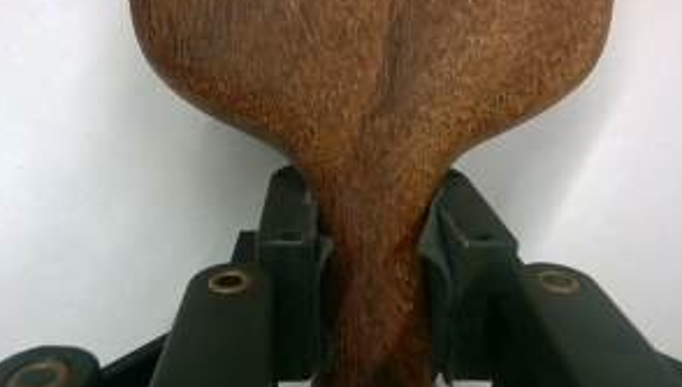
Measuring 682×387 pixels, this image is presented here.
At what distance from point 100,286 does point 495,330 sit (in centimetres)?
8.8

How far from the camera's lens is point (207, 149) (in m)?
0.120

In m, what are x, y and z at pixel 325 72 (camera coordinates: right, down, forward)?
(-0.002, -0.018, 0.079)

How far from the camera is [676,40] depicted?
4.80 inches

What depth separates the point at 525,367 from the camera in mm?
67

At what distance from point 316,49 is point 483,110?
0.090 feet

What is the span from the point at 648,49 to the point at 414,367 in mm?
96

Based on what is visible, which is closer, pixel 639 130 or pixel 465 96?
pixel 465 96

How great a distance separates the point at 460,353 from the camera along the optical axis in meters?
0.075

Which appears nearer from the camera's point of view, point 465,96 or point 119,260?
point 465,96

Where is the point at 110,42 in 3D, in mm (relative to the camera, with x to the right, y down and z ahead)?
(-57, -37, 125)

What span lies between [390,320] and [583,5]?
57mm

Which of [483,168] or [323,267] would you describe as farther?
[483,168]

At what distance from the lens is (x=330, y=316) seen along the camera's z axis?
0.083 meters

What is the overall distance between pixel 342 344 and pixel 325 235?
0.73 inches

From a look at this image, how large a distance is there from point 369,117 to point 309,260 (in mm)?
24

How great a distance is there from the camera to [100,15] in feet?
0.414

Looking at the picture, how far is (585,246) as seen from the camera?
0.373 feet

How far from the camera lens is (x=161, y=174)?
119 mm

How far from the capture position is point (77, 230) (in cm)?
11.7

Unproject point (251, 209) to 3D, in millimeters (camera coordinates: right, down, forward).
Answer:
(-21, 4, 117)
